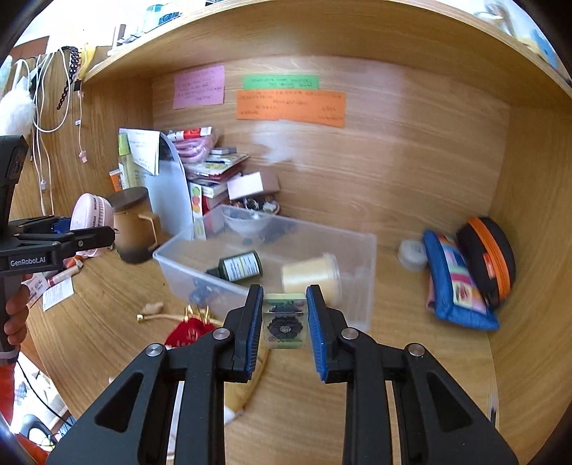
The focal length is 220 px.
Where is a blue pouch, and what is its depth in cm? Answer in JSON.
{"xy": [454, 283], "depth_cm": 22.8}
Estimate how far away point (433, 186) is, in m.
0.318
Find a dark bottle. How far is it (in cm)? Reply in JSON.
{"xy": [238, 267], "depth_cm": 28.4}
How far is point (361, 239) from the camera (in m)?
0.298
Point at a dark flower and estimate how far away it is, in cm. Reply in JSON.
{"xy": [285, 322], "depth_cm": 11.7}
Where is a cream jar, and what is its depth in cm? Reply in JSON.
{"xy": [311, 274], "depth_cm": 24.7}
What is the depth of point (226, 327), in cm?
8.6
